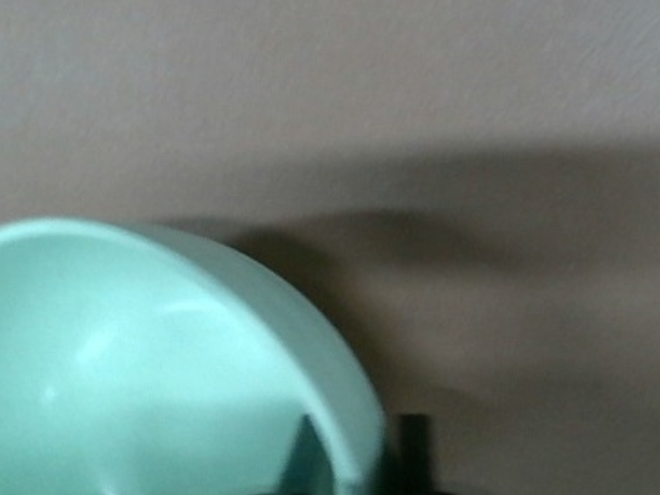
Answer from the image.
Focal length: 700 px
<question>Estimate the distance between the camera and the spot at (363, 33). (Unit: inches)</question>
<answer>around 6.6 inches</answer>
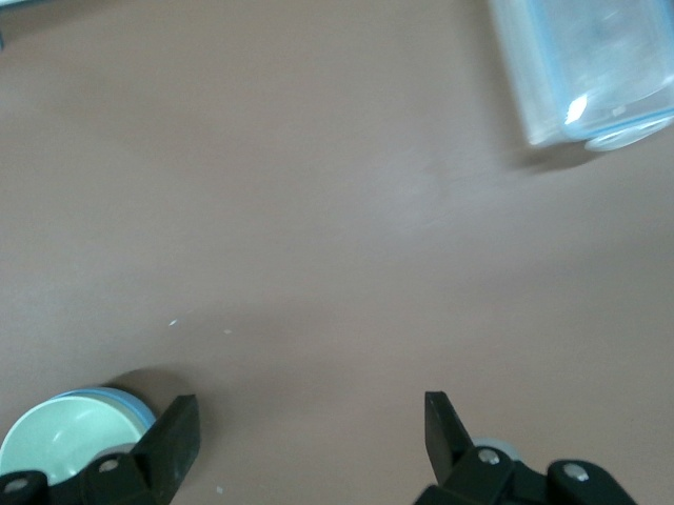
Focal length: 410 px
<question>Estimate the distance between the camera and the green bowl at (66, 443). (Unit: inches)</question>
<answer>around 15.6 inches</answer>
